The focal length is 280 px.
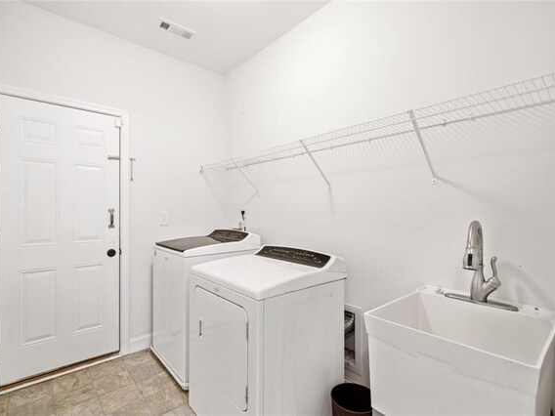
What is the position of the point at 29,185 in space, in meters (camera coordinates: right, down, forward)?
(-1.89, -0.17, 2.12)

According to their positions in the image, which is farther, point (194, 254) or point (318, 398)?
point (194, 254)

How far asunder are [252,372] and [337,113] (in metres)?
1.74

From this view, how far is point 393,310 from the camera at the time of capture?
1396 millimetres

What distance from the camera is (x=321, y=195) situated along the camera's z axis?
84.8 inches

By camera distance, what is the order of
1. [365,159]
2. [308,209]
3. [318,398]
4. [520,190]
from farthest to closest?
[308,209], [365,159], [318,398], [520,190]

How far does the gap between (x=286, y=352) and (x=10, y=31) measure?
2.93 m

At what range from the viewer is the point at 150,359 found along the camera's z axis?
2.49 meters

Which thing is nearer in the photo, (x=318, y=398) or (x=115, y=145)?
(x=318, y=398)

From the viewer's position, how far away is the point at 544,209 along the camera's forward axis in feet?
4.03

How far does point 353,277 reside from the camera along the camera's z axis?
6.36 ft

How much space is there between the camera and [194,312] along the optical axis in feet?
6.00

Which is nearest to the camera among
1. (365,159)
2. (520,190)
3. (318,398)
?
(520,190)

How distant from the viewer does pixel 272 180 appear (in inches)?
103

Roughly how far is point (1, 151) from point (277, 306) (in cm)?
227

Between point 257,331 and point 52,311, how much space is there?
1920 mm

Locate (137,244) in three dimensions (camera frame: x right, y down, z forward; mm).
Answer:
(-1328, 348, 2646)

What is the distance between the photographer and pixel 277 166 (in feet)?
8.41

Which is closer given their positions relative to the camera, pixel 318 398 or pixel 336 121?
pixel 318 398

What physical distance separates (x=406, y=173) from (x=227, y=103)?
2304 mm

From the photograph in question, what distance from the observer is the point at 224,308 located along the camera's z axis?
61.5 inches

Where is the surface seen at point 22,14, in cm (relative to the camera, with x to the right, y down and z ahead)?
(-192, -146, 211)

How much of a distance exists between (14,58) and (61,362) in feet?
7.83
